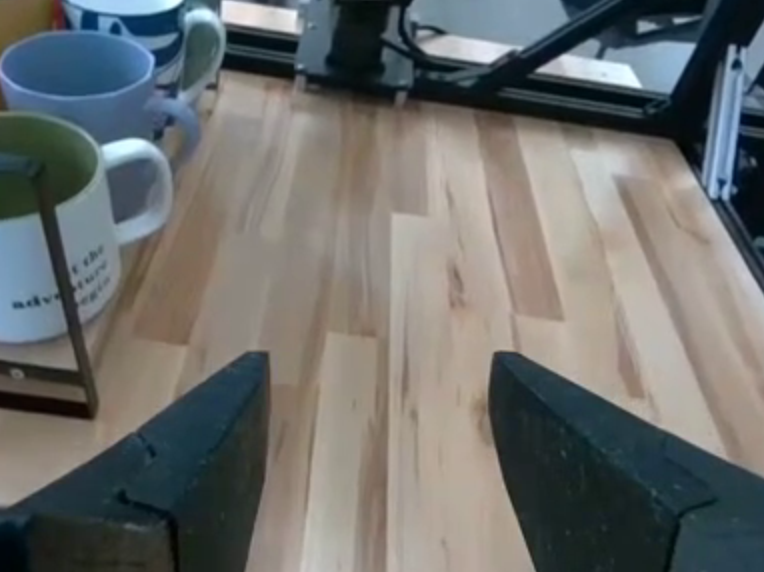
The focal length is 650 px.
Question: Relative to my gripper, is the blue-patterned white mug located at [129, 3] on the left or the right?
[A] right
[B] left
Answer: B

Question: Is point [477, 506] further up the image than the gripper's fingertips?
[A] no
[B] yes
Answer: A

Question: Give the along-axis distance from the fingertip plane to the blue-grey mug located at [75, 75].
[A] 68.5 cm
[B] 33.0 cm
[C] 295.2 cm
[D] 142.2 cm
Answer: B

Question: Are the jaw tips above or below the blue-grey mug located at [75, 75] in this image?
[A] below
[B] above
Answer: A

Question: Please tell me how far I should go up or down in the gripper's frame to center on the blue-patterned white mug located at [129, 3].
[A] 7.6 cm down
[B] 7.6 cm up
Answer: B

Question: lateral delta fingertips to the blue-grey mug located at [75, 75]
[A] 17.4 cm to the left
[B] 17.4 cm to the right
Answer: A

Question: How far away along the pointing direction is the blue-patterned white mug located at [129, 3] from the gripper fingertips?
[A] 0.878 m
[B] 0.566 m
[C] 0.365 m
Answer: C

